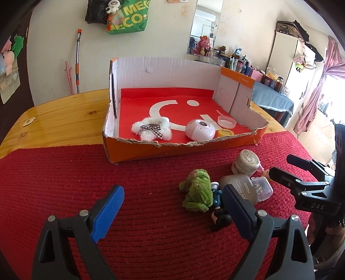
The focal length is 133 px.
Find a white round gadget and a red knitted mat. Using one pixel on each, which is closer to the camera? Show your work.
White round gadget: at (200, 130), depth ≈ 18.8 cm
Red knitted mat: at (86, 185), depth ≈ 12.9 cm
Depths: 12.9 < 18.8
Closer to the camera: red knitted mat
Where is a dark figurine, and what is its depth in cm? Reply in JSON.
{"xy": [221, 218], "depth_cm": 10.8}
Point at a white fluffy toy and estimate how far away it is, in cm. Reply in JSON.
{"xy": [152, 129], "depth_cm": 18.4}
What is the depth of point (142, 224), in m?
0.11
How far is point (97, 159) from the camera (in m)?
0.16
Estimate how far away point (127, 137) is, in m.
0.19
